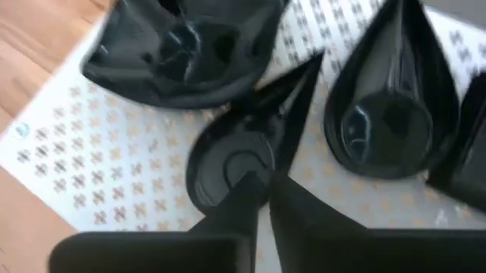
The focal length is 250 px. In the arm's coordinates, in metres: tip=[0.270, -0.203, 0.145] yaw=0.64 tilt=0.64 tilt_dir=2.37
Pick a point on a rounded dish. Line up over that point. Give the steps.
Rounded dish: at (182, 45)
Going straight down, the gripper lands at: (266, 185)
Gap right in the picture ≈ -0.037 m
Gap up in the picture ≈ 0.062 m
Picture right, in the arm's axes = (cos(yaw), sin(yaw)) = (cos(0.64), sin(0.64)) = (0.802, 0.597)
Picture up, in the arm's axes = (-sin(yaw), cos(yaw)) = (-0.597, 0.802)
Move = gap right × picture right + gap up × picture up = -0.037 × (0.802, 0.597) + 0.062 × (-0.597, 0.802) = (-0.067, 0.028) m
Target = tip + move = (0.270, -0.203) + (-0.067, 0.028) = (0.203, -0.175) m
Length of the move = √((-0.067)² + 0.028²) = 0.073 m
Lined up before the move (within 0.02 m)? 0.073 ≥ 0.02, so no
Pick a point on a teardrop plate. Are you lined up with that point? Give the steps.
Teardrop plate: at (227, 148)
Going straight down, the gripper lands at: (266, 185)
Gap right in the picture ≈ -0.020 m
Gap up in the picture ≈ 0.019 m
Picture right, in the arm's axes = (cos(yaw), sin(yaw)) = (cos(0.64), sin(0.64)) = (0.802, 0.597)
Picture up, in the arm's axes = (-sin(yaw), cos(yaw)) = (-0.597, 0.802)
Move = gap right × picture right + gap up × picture up = -0.020 × (0.802, 0.597) + 0.019 × (-0.597, 0.802) = (-0.027, 0.003) m
Target = tip + move = (0.270, -0.203) + (-0.027, 0.003) = (0.243, -0.200) m
Length of the move = √((-0.027)² + 0.003²) = 0.027 m
Lined up (within 0.02 m)? 0.027 ≥ 0.02, so no
